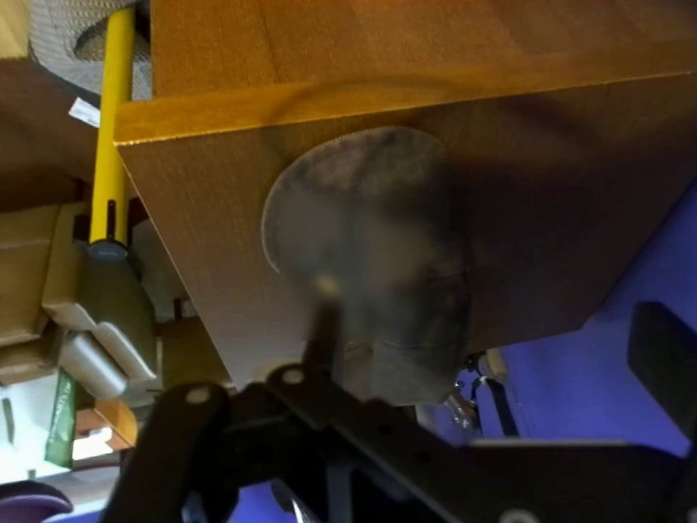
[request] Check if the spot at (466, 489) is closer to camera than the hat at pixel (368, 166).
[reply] Yes.
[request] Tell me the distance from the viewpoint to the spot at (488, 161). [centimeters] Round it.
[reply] 34
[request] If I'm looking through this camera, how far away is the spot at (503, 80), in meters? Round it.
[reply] 0.31
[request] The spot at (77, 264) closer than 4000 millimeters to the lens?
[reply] Yes.
